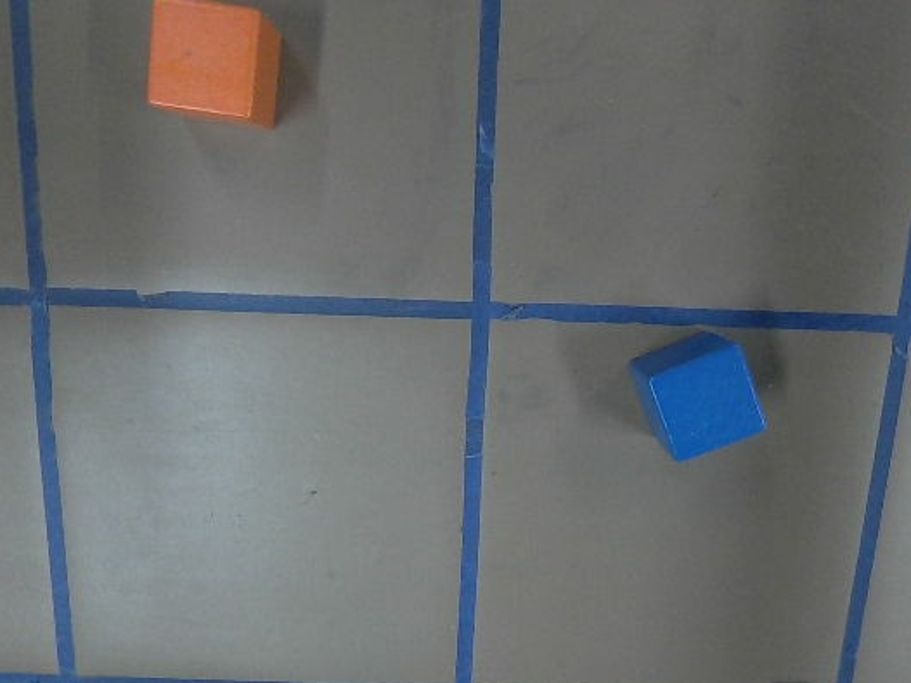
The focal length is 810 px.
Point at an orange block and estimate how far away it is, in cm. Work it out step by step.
Position in the image: (215, 51)
Endpoints: (152, 54), (279, 67)
Size in the image = sqrt((279 - 152)^2 + (67 - 54)^2) = 128 px
Physical size: about 6.0 cm
Depth = focal length * physical size / size in the image = 810 * 6.0 / 128 = 38.0 cm
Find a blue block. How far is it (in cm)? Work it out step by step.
Position in the image: (695, 389)
Endpoints: (679, 342), (718, 446)
Size in the image = sqrt((718 - 679)^2 + (446 - 342)^2) = 111 px
Physical size: about 6.1 cm
Depth = focal length * physical size / size in the image = 810 * 6.1 / 111 = 44.5 cm
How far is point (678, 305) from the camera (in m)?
0.447
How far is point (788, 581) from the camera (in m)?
0.484
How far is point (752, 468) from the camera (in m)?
0.468
